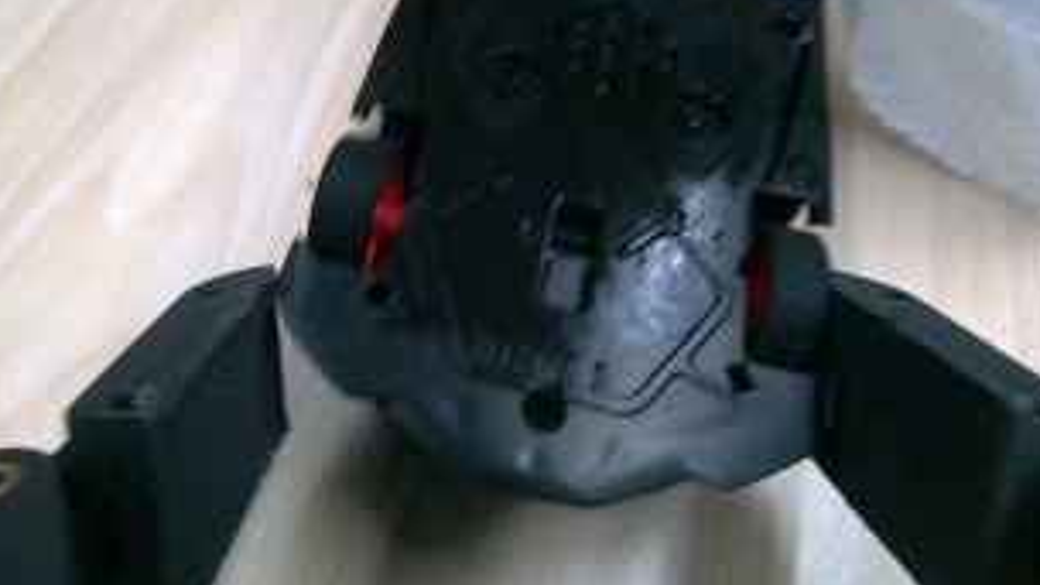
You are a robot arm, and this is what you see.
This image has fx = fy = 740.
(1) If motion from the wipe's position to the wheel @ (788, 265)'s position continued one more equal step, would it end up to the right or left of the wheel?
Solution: Left.
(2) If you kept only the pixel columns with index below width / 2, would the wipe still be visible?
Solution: No.
